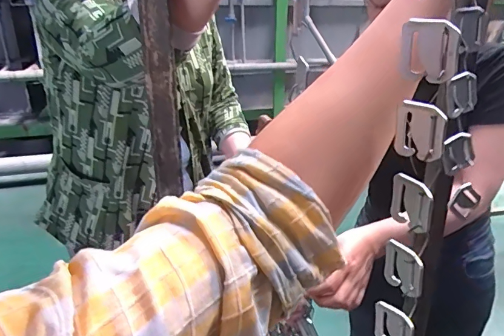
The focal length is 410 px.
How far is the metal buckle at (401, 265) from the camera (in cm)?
32.0
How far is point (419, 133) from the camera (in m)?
0.277
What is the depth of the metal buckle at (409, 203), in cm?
30.3
